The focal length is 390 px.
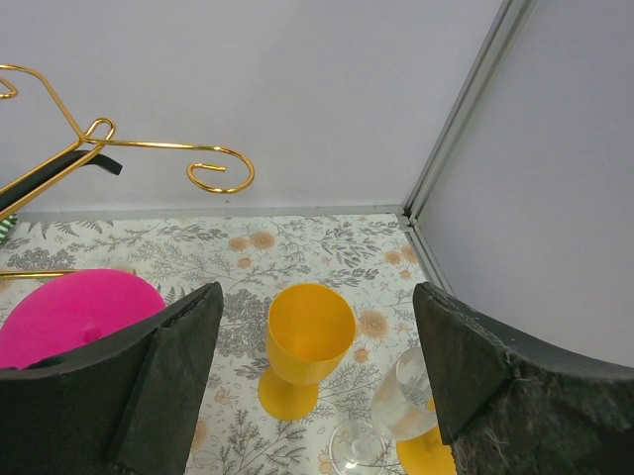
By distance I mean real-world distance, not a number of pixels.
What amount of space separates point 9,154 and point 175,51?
10.79 inches

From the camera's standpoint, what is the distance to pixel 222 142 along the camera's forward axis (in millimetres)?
584

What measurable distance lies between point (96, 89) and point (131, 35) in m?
0.09

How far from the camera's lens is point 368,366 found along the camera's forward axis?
1.697 ft

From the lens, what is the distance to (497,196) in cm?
57.4

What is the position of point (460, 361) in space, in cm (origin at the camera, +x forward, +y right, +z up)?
(10.1, 3.6, -3.1)

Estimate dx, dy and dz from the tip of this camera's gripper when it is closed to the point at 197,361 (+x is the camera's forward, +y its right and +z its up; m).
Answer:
(-0.030, -0.037, -0.018)

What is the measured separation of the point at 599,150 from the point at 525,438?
0.47 metres

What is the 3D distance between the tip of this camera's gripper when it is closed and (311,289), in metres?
0.24

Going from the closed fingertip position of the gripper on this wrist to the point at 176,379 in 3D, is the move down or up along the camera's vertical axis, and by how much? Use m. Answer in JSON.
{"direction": "down", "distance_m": 0.018}

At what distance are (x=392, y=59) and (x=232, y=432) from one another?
524 mm

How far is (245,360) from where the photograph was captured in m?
0.49

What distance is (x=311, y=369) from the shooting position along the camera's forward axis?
34.1cm

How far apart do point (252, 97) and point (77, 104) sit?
0.728 ft

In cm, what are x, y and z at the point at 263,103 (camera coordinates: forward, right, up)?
(54.9, -8.2, 19.7)

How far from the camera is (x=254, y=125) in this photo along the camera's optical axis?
1.876 feet

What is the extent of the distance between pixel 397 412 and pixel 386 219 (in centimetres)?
46.2

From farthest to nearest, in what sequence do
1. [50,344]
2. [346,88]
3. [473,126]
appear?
[473,126]
[346,88]
[50,344]

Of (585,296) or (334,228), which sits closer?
(585,296)

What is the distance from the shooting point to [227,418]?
440 millimetres

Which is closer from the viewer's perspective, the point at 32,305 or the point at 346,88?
the point at 32,305

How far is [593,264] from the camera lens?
17.15 inches

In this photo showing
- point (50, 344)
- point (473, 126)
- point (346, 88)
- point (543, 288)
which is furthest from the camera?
point (473, 126)

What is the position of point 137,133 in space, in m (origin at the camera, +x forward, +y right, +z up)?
(0.539, -0.257, 0.153)

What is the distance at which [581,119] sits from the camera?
44.2 cm

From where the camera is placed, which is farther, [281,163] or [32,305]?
[281,163]

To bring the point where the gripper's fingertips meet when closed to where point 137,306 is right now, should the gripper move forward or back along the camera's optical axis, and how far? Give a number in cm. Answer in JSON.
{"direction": "forward", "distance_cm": 5.7}
